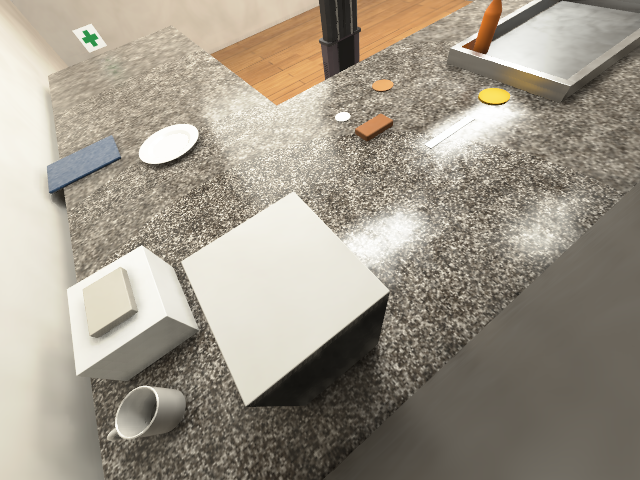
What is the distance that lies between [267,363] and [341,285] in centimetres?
12.1

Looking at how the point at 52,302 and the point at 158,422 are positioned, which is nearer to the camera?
the point at 158,422

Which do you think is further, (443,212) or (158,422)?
(443,212)

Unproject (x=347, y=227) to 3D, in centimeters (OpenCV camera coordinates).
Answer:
(8.0, -3.6, 75.3)

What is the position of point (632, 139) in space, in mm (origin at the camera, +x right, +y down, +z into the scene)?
(936, -301, 774)

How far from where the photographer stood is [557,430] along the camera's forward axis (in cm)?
8.4

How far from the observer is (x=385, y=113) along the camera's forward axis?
39.99 inches

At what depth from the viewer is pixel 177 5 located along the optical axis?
3406 millimetres

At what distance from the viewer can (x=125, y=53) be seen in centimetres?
180.9

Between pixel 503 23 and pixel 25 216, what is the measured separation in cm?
203.9

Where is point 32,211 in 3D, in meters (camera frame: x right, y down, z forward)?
(-1.027, -0.102, 0.923)

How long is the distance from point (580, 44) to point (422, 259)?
1218 mm

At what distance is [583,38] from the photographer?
1068 millimetres

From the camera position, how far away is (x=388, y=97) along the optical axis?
1.070 metres

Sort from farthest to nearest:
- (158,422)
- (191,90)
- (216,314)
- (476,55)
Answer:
(191,90) > (476,55) > (158,422) > (216,314)

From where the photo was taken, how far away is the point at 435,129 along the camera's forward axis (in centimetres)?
92.4

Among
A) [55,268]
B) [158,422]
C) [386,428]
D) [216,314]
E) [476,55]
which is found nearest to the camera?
[216,314]

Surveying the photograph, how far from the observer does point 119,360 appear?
54.6 cm

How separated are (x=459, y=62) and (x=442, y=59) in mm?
101

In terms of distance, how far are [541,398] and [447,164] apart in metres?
0.842

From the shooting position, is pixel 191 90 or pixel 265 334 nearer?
pixel 265 334

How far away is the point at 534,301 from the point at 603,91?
1.091 m

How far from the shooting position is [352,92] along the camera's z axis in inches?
44.46
